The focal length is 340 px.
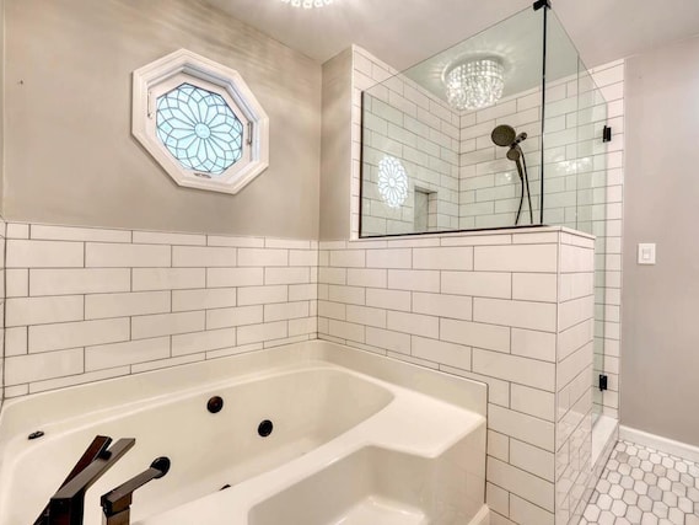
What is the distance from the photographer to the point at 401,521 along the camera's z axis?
1001 mm

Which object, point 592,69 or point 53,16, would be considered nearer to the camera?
point 53,16

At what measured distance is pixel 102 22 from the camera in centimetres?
136

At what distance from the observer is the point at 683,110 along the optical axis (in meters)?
1.70

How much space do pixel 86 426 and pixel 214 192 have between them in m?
1.06

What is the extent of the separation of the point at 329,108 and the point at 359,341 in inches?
54.5

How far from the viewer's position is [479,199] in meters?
1.96

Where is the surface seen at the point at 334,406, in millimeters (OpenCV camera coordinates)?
(-75, 762, 1779)

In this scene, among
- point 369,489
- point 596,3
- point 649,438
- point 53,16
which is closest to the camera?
point 369,489

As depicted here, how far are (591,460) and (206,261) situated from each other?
1990 mm

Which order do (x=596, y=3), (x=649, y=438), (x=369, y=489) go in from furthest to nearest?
1. (x=649, y=438)
2. (x=596, y=3)
3. (x=369, y=489)

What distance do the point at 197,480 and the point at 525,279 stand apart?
157cm

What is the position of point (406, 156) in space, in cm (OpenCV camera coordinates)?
(36, -67, 212)

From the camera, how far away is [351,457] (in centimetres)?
103

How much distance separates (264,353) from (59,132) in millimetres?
1275

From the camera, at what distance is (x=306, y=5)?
144 cm

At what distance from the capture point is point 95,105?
4.38ft

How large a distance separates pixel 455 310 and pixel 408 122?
1.31 meters

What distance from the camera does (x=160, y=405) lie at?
1.41 m

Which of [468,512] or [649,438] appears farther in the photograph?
[649,438]

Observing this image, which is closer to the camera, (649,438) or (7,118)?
(7,118)

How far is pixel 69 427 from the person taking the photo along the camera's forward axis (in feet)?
4.08

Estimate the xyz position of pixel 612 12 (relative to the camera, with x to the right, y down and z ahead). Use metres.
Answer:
(1.26, -1.20, 1.57)
